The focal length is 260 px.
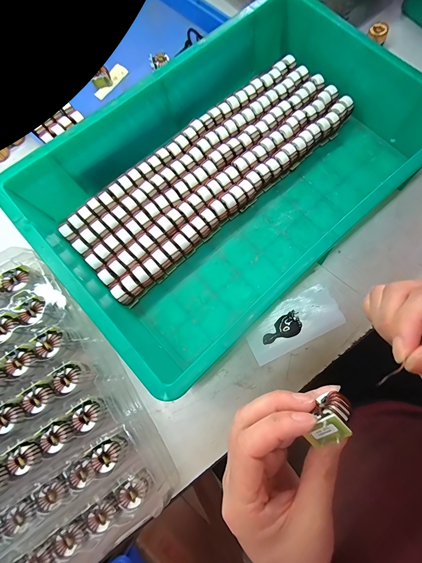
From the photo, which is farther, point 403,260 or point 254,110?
point 254,110

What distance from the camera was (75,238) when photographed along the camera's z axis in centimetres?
33.4

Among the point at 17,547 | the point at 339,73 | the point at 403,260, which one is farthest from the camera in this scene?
the point at 339,73

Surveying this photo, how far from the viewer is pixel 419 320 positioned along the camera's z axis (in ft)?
0.41

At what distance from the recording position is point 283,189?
349 millimetres

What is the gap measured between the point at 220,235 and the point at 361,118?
26.0 cm

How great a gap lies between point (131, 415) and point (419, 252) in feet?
1.25

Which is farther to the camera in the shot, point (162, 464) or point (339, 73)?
point (339, 73)

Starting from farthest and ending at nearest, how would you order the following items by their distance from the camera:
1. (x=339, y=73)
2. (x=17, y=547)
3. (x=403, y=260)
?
(x=339, y=73) → (x=403, y=260) → (x=17, y=547)

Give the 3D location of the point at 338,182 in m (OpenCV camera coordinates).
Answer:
(0.176, -0.133, 0.345)

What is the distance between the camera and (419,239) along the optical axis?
31.1 cm

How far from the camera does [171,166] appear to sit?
1.141ft

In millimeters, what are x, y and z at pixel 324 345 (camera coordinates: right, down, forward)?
(134, 75, 287)

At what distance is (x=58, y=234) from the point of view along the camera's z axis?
33.1cm

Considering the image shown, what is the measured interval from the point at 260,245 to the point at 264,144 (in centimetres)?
13.1

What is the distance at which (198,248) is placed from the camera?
33.5 cm

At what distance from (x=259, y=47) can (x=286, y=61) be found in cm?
4.2

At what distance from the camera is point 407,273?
300 millimetres

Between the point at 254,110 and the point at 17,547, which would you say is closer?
the point at 17,547

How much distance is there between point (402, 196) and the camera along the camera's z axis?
1.062 feet

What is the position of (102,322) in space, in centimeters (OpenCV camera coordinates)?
(-9.3, 3.8, 24.5)

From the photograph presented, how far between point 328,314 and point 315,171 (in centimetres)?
19.5

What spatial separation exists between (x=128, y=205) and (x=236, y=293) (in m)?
0.17
